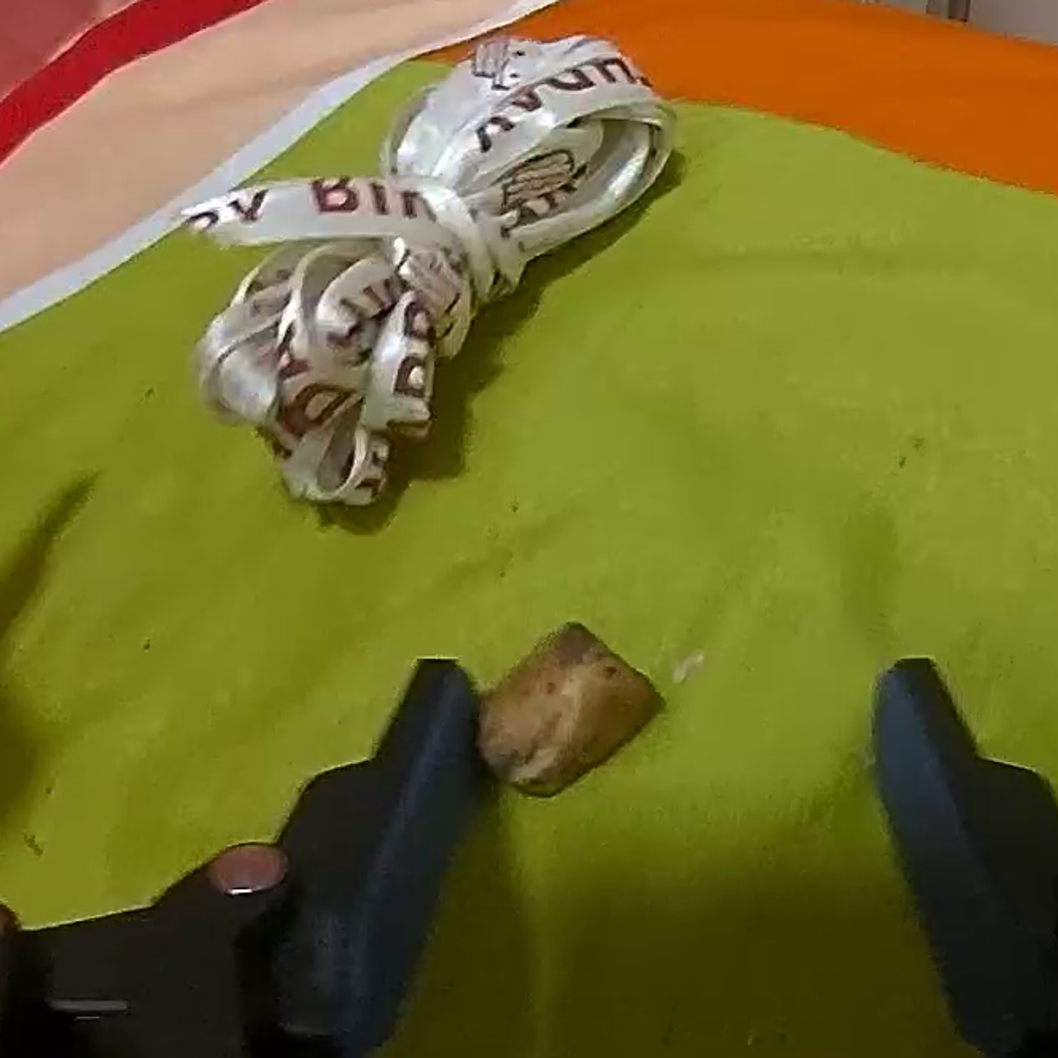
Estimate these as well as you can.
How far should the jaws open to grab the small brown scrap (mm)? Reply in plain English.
Around 21 millimeters across.
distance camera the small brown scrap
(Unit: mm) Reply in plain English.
It's roughly 115 millimeters from the lens.
